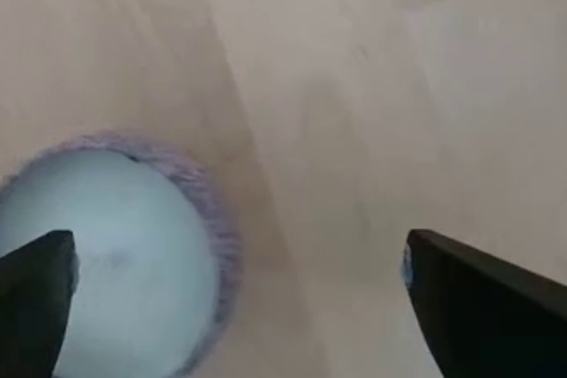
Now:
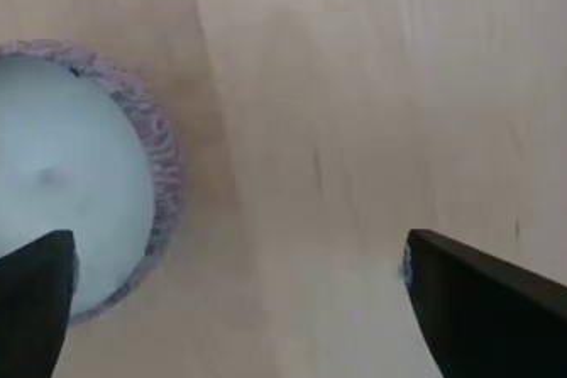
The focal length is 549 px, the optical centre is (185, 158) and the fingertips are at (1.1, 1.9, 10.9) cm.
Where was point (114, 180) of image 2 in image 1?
[179, 256]
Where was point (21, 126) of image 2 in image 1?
[89, 213]
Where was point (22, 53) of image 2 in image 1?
[87, 146]
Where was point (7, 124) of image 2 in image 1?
[76, 213]
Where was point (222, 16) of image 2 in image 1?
[258, 88]
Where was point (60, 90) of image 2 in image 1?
[121, 177]
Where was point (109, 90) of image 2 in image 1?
[166, 173]
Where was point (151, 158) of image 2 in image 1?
[210, 232]
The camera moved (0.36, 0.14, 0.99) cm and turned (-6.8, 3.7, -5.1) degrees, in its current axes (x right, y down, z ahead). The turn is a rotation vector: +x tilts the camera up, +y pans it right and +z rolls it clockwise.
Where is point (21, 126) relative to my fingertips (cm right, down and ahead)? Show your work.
Same point in image 1: (89, 213)
Lens distortion: small
Without the rotation = (89, 213) rotated by (6.8, -3.7, 5.1) degrees = (51, 138)
Disparity in x = 51 - 21 = 30 px
Pixels from centre = 51 - 185 = -134 px
Depth = (focal length * move right - pixels from centre * move ahead) / disparity = (549 * 0.36 - (-134) * 0.99) / 30 = (197.64 - (-132.66)) / 30 = 330.3 / 30 = 11.0 cm
Right of the camera = (x - centre x) * depth / focal length = (21 - 185) * 11.0 / 549 = -3.3 cm
Down from the camera = (y - centre y) * depth / focal length = (126 - 158) * 11.0 / 549 = -0.6 cm
Offset = (right, down, depth) - fingertips = (-3.3, -0.6, 11.0) - (1.1, 1.9, 10.9) = (-4.4, -2.5, 0.1) cm
If I closed now, would that point be between the fingertips? no
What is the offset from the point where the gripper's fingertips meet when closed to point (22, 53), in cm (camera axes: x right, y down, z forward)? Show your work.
Same point in image 1: (87, 146)
Lens distortion: small
Without the rotation = (87, 146) rotated by (6.8, -3.7, 5.1) degrees = (53, 69)
Disparity in x = 53 - 22 = 31 px
Pixels from centre = 53 - 185 = -132 px
Depth = (focal length * move right - pixels from centre * move ahead) / disparity = (549 * 0.36 - (-132) * 0.99) / 31 = (197.64 - (-130.68)) / 31 = 328.32 / 31 = 10.6 cm
Right of the camera = (x - centre x) * depth / focal length = (22 - 185) * 10.6 / 549 = -3.1 cm
Down from the camera = (y - centre y) * depth / focal length = (53 - 158) * 10.6 / 549 = -2.0 cm
Offset = (right, down, depth) - fingertips = (-3.1, -2.0, 10.6) - (1.1, 1.9, 10.9) = (-4.2, -3.9, -0.3) cm
If I closed now, would that point be between the fingertips? no
